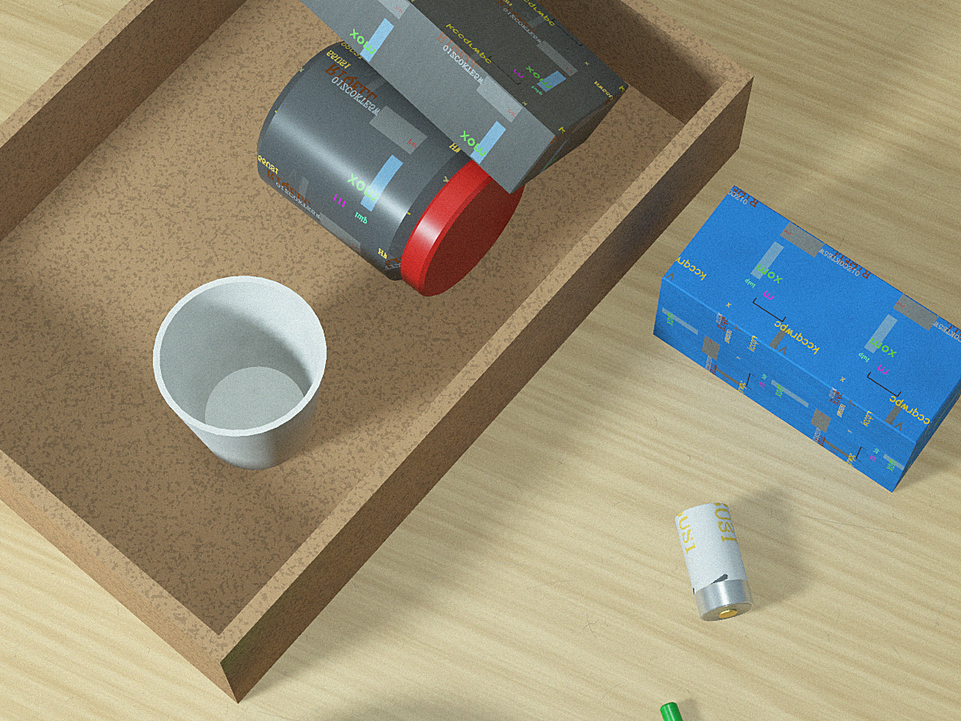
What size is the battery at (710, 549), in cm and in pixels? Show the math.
Physical size ≈ 5.4 cm
Opposite edges: (700, 506), (728, 617)
Size in pixels = sqrt((728 - 700)^2 + (617 - 506)^2) = 114 px
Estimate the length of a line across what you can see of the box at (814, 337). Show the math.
Physical size ≈ 14.3 cm
Opposite edges: (684, 250), (941, 421)
Size in pixels = sqrt((941 - 684)^2 + (421 - 250)^2) = 309 px
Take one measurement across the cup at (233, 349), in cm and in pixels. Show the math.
Physical size ≈ 8.8 cm
Opposite edges: (184, 297), (310, 431)
Size in pixels = sqrt((310 - 184)^2 + (431 - 297)^2) = 184 px
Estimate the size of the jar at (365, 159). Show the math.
Physical size ≈ 13.0 cm
Opposite edges: (281, 93), (485, 254)
Size in pixels = sqrt((485 - 281)^2 + (254 - 93)^2) = 260 px
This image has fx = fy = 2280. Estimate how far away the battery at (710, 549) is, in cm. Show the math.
Distance = focal length * physical size / size in pixels = 2280 * 5.4 / 114 = 108.0 cm
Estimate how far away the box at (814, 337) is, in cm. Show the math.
Distance = focal length * physical size / size in pixels = 2280 * 14.3 / 309 = 105.5 cm
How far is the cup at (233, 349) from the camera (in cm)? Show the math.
Distance = focal length * physical size / size in pixels = 2280 * 8.8 / 184 = 109.0 cm
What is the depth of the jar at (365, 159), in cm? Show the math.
Distance = focal length * physical size / size in pixels = 2280 * 13.0 / 260 = 114.0 cm
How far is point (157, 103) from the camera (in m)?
1.180
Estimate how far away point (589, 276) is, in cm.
109.0
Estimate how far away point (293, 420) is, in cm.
103.8
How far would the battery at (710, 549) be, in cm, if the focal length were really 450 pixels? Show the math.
Distance = focal length * physical size / size in pixels = 450 * 5.4 / 114 = 21.3 cm
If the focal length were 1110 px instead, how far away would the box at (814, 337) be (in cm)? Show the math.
Distance = focal length * physical size / size in pixels = 1110 * 14.3 / 309 = 51.4 cm
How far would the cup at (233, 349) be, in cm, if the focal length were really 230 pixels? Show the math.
Distance = focal length * physical size / size in pixels = 230 * 8.8 / 184 = 11.0 cm
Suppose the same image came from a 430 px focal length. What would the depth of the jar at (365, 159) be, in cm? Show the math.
Distance = focal length * physical size / size in pixels = 430 * 13.0 / 260 = 21.5 cm
